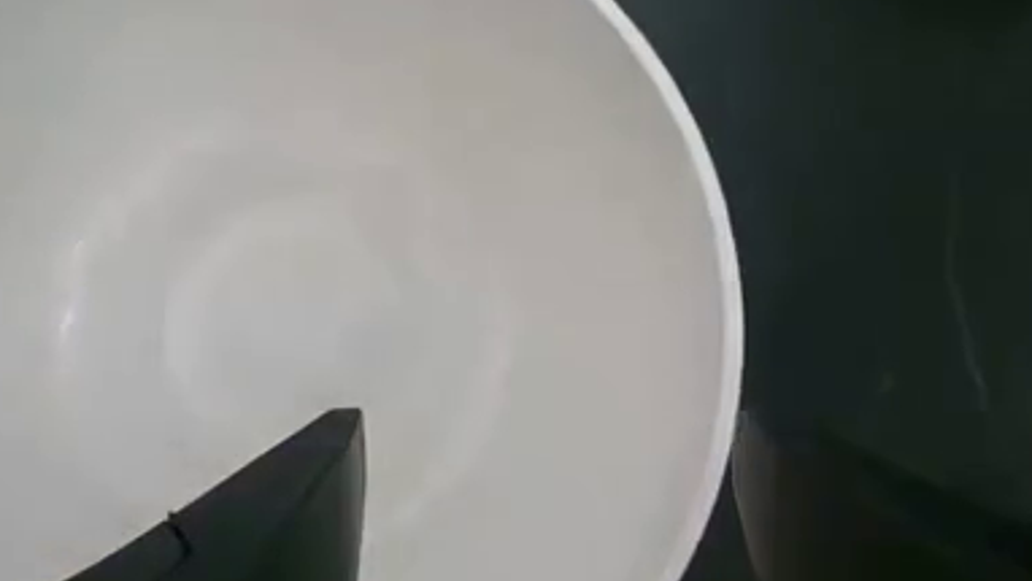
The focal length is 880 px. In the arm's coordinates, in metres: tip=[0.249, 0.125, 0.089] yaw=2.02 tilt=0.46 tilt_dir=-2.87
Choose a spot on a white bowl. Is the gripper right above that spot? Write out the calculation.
White bowl: pixel (230, 158)
Going straight down, the gripper lands at: (486, 428)
Error right in the image ≈ -0.060 m
Error up in the image ≈ 0.062 m
Image right, in the arm's axes = (cos(yaw), sin(yaw)) = (cos(2.02), sin(2.02)) = (-0.434, 0.901)
Image up, in the arm's axes = (-sin(yaw), cos(yaw)) = (-0.901, -0.434)
Move = error right × image right + error up × image up = -0.060 × (-0.434, 0.901) + 0.062 × (-0.901, -0.434) = (-0.030, -0.081) m
New position = tip + move = (0.249, 0.125) + (-0.030, -0.081) = (0.219, 0.044) m
Length of the move = √((-0.030)² + (-0.081)²) = 0.086 m
Lined up (within 0.02 m)? 0.086 ≥ 0.02, so no
